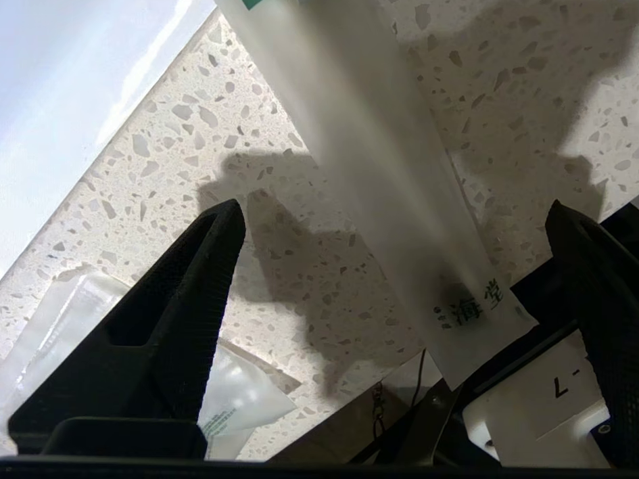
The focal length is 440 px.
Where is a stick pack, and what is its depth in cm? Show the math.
Pixel: (387, 160)
Endpoints: (335, 187), (435, 126)
Size in the image = √((435 − 335)² + (187 − 126)²) = 117 px
Actual size ≈ 3.4 cm
Depth = focal length × actual size ÷ size in the image = 440 × 3.4 ÷ 117 = 12.8 cm
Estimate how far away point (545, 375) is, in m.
0.274
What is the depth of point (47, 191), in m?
0.268
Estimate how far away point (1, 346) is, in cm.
16.1
